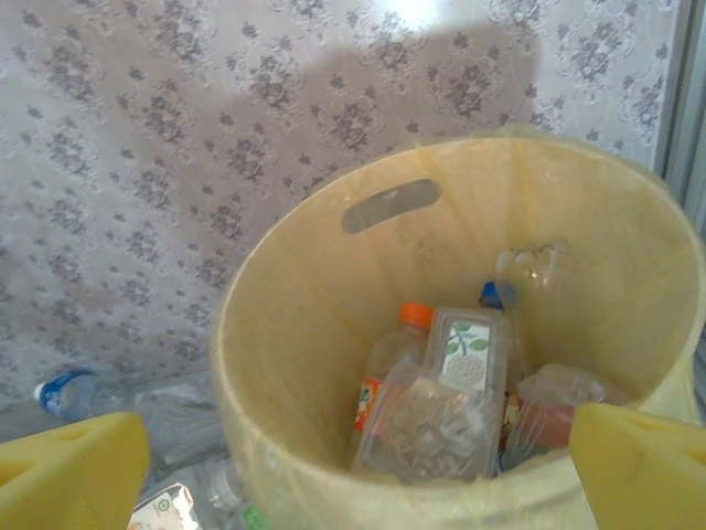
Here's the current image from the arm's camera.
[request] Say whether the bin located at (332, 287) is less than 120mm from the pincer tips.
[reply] No
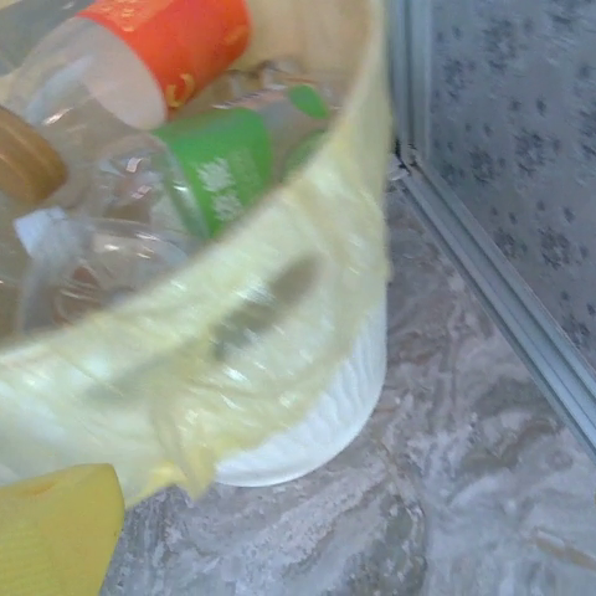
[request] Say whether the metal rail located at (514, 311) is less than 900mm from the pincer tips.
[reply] Yes
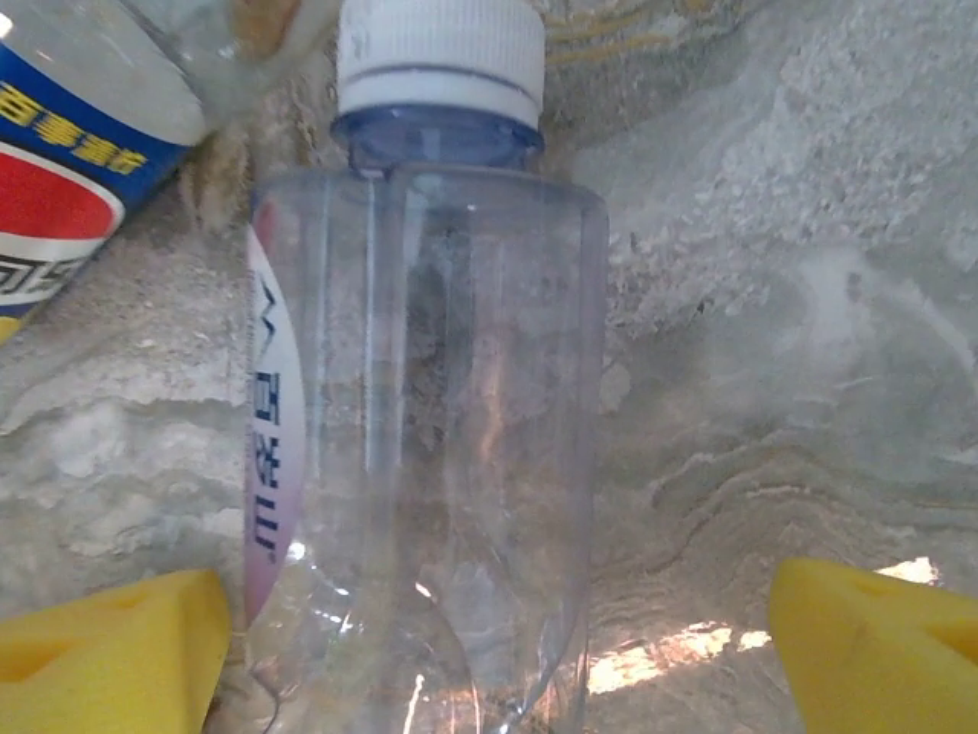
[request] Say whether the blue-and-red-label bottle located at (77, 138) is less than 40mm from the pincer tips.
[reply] No
